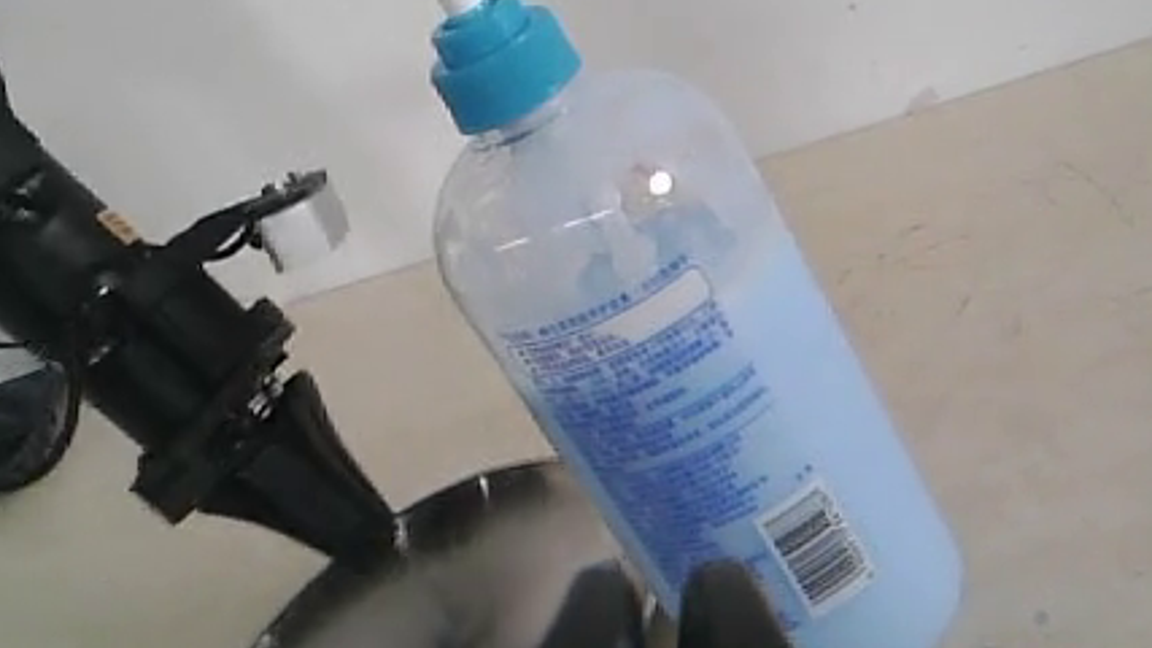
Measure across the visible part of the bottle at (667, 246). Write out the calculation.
Actual size ~ 8.2 cm
Opposite edges: (495, 353), (766, 186)
Size in the image = sqrt((766 - 495)**2 + (353 - 186)**2) = 318 px
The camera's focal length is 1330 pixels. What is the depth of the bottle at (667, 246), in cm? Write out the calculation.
Distance from the camera = focal length * actual size / size in the image = 1330 * 8.2 / 318 = 34.3 cm
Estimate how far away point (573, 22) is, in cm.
73.6
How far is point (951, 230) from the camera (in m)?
0.584
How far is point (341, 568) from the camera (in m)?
0.570
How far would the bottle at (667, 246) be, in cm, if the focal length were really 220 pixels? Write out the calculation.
Distance from the camera = focal length * actual size / size in the image = 220 * 8.2 / 318 = 5.7 cm
